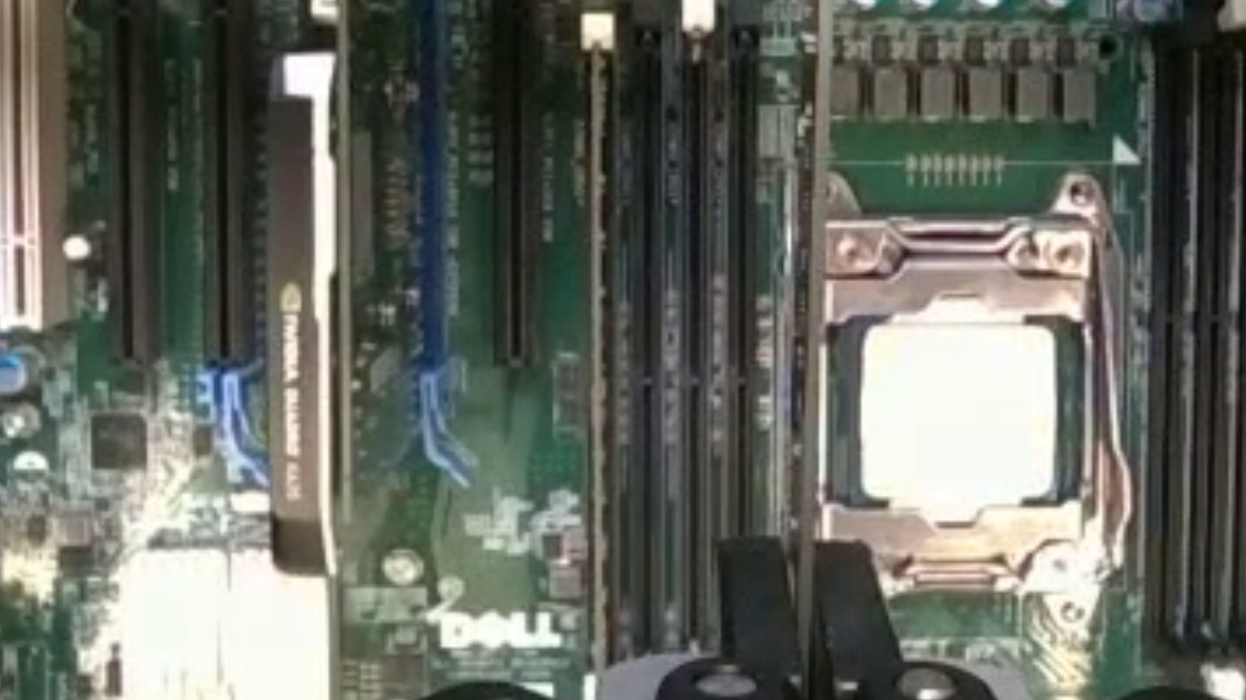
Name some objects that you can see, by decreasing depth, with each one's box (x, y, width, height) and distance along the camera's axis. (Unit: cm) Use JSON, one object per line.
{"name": "black RAM slot", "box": [1144, 42, 53, 609], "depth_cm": 30.6}
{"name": "black RAM slot", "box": [1190, 49, 49, 599], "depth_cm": 30.2}
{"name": "black RAM slot", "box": [718, 28, 52, 511], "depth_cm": 30.1}
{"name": "black RAM slot", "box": [609, 10, 56, 648], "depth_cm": 29.9}
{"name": "black RAM slot", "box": [676, 35, 52, 616], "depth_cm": 29.8}

